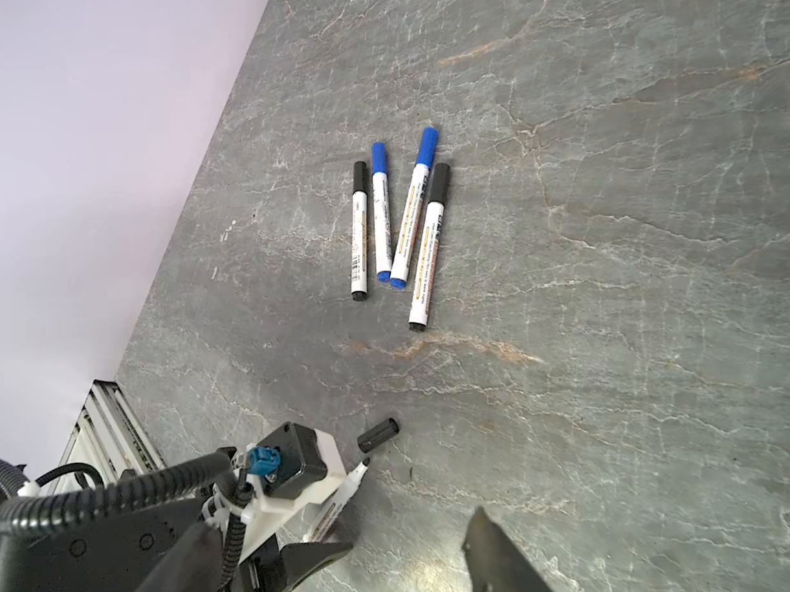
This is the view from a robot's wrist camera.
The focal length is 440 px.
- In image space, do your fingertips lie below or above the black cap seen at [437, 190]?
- below
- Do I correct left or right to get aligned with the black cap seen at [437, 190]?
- right
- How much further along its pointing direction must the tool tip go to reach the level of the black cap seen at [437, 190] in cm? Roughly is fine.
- 31 centimeters
